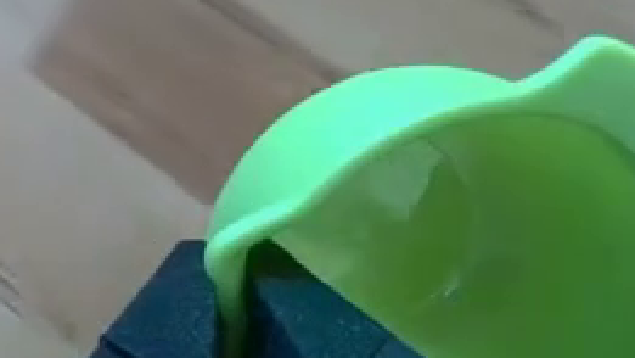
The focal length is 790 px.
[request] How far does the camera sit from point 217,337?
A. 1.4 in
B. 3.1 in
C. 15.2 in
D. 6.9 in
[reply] B
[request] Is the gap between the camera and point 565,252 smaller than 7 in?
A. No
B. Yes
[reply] B
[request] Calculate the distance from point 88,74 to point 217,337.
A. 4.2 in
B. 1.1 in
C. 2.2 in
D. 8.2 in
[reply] A
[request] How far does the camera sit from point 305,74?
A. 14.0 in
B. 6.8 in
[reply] B
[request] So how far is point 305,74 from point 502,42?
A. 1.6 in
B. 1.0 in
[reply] A
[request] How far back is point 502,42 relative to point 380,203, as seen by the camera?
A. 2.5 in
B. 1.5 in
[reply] B
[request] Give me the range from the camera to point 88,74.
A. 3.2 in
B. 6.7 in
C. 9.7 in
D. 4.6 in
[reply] B
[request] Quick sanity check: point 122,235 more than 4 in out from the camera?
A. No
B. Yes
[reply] B
